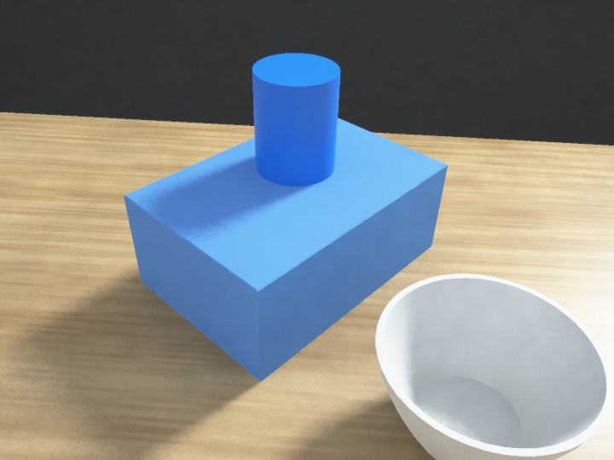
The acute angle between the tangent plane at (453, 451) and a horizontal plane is 71 degrees.
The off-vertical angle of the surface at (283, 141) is 0 degrees.
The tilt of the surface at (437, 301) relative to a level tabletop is 72 degrees.
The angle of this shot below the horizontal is 37 degrees.
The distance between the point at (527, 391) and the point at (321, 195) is 122 mm.
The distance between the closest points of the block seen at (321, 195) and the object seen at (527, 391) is 34 mm.
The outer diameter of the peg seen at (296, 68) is 40 mm.
